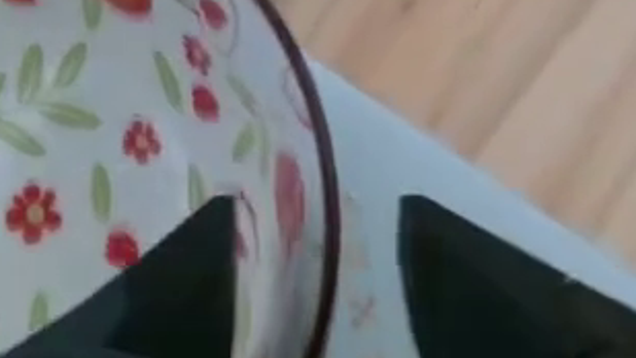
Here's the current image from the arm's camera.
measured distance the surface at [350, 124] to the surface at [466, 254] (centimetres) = 6.5
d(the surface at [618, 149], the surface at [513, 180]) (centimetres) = 4.4
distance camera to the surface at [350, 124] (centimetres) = 14.5
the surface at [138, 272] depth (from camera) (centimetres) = 7.8
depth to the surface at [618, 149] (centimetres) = 28.7
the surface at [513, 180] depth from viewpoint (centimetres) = 29.1
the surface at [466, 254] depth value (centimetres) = 8.4
